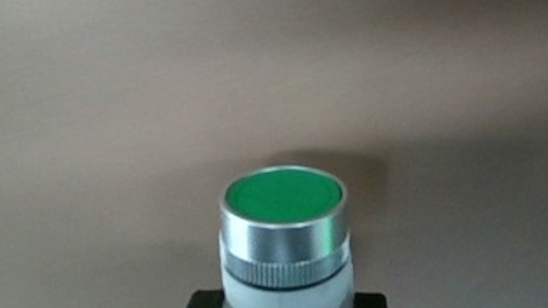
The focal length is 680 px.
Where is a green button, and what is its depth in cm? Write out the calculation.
Position in the image: (272, 195)
Endpoints: (225, 194), (341, 194)
Span in the image = 341 − 225 = 116 px
Actual span ≈ 2.5 cm
Distance from the camera = focal length × actual span / span in the image = 680 × 2.5 / 116 = 14.7 cm
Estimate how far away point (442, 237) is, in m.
0.17
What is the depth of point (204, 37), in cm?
16.2
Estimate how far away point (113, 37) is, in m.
0.16
